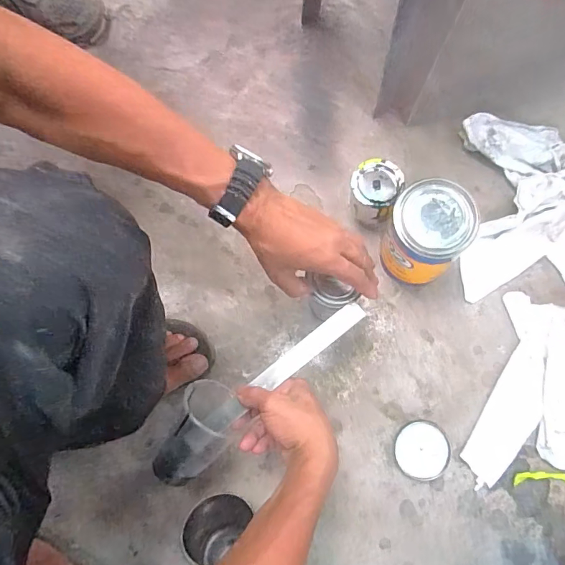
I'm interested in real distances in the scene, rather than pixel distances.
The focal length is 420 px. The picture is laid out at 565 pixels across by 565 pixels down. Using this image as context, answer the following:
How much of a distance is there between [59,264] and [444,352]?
19.88 inches

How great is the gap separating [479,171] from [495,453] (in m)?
0.42

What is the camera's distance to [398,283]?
620 millimetres

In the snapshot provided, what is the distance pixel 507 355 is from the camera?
0.57 metres

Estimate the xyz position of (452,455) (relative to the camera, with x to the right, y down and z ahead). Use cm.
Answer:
(23.2, 23.6, 54.3)

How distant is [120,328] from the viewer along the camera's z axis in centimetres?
30.8

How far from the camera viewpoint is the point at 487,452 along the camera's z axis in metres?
0.54

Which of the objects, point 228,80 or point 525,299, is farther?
point 228,80

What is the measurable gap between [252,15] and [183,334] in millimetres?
555

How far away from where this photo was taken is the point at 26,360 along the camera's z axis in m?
0.25

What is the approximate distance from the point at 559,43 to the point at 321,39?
0.41 meters

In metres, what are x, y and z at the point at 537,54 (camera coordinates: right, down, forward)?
(0.441, -0.393, 0.714)

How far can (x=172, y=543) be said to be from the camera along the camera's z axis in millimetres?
558

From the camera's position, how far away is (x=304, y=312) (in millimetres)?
621

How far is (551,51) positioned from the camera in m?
0.71

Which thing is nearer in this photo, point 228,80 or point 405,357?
point 405,357

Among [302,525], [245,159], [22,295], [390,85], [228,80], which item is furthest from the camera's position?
[228,80]

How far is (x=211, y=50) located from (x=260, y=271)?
1.286ft

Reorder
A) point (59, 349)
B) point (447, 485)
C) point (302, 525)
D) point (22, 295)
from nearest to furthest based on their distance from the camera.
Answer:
point (22, 295) → point (59, 349) → point (302, 525) → point (447, 485)

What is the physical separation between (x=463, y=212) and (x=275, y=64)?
0.43m

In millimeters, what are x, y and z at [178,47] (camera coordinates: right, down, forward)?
(-168, -388, 752)

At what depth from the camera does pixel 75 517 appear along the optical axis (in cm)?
58.4

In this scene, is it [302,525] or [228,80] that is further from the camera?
[228,80]
